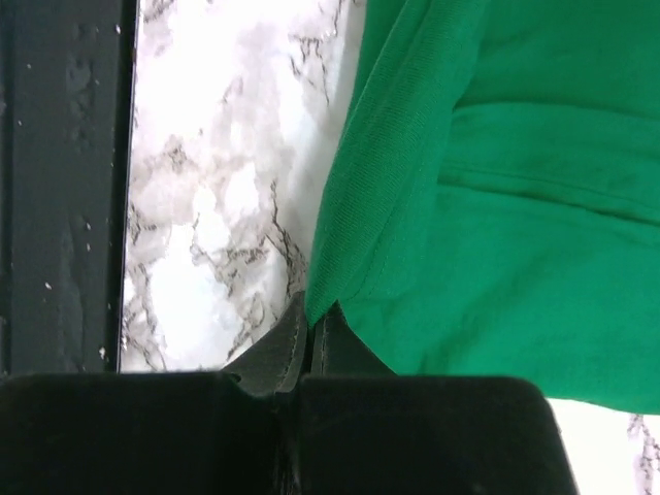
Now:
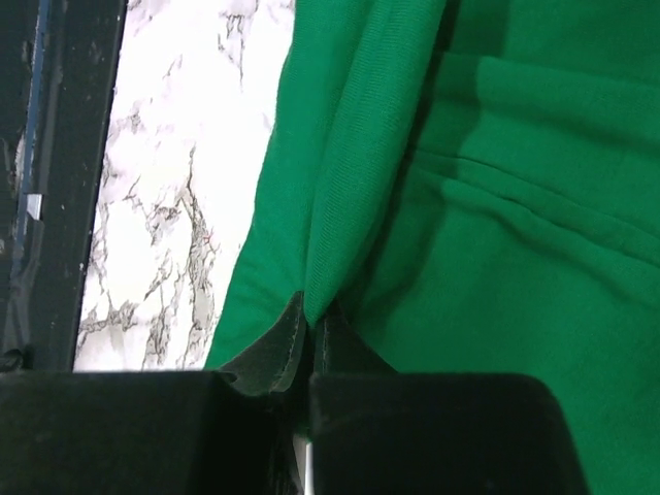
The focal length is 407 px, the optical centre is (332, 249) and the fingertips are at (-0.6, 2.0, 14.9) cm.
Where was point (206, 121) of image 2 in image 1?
[288, 149]
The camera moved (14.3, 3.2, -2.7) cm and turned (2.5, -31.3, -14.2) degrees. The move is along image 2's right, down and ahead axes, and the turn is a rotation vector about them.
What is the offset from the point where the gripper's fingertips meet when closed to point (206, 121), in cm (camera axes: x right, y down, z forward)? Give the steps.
Match in image 1: (288, 149)
Lens distortion: small
With the camera's turn undone = (288, 149) rotated by (-2.5, 31.3, 14.2) degrees = (548, 179)
Disparity in x = 548 - 206 = 342 px
Pixels from centre = 548 - 332 = 216 px
Depth = (focal length * move right - pixels from centre * move ahead) / disparity = (407 * 14.3 - 216 * (-2.7)) / 342 = (5820.1 - (-583.2)) / 342 = 6403.3 / 342 = 18.7 cm
Right of the camera = (x - centre x) * depth / focal length = (206 - 332) * 18.7 / 407 = -5.8 cm
Down from the camera = (y - centre y) * depth / focal length = (121 - 249) * 18.7 / 407 = -5.9 cm
From the fingertips = (right, down, depth) - fingertips = (-5.8, -5.9, 18.7) - (-0.6, 2.0, 14.9) = (-5.2, -7.9, 3.8) cm
Is that point where the fingertips would close? no
